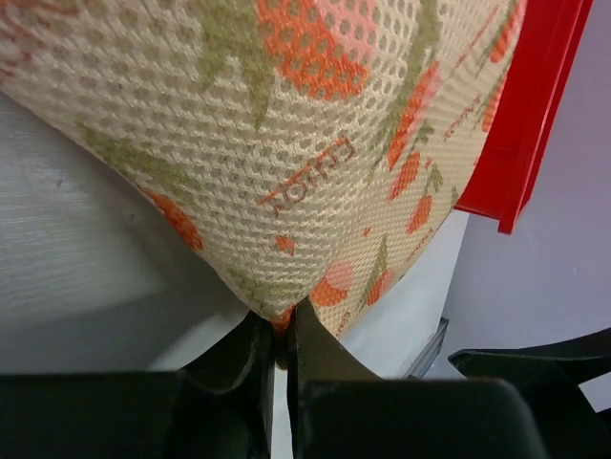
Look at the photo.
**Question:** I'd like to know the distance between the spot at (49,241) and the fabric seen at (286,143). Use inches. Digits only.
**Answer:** 2.4

